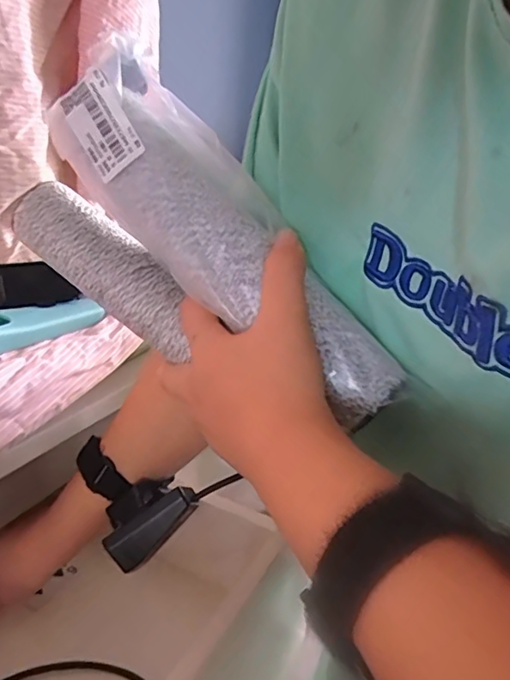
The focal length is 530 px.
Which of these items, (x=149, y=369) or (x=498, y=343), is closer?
(x=498, y=343)

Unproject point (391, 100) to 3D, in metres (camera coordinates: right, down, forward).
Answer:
(0.061, -0.108, 0.241)

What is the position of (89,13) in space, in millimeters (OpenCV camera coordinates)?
(-148, -293, 479)

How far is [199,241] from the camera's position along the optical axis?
276 millimetres

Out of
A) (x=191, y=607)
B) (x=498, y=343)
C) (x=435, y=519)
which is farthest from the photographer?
(x=191, y=607)

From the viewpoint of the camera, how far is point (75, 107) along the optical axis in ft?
0.96

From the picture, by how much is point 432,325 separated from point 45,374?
28.0cm

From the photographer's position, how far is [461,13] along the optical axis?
7.94 inches

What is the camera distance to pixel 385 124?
0.25 m

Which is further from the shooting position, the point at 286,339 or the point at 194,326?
the point at 194,326

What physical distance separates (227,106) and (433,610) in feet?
4.46

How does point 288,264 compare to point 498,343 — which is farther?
point 288,264

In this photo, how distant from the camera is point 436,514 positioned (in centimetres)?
16.8

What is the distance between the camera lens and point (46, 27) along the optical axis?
0.47 metres

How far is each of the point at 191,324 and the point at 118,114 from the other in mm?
119

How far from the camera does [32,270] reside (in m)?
0.45

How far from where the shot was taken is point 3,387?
1.189 ft

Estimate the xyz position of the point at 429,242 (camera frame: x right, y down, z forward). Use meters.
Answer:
(0.078, -0.043, 0.238)

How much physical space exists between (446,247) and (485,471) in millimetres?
106

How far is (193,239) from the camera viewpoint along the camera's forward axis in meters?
0.28

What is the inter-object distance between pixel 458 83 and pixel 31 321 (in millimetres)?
353

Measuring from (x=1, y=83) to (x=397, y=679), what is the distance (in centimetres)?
47.6

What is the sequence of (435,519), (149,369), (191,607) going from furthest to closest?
(191,607) → (149,369) → (435,519)
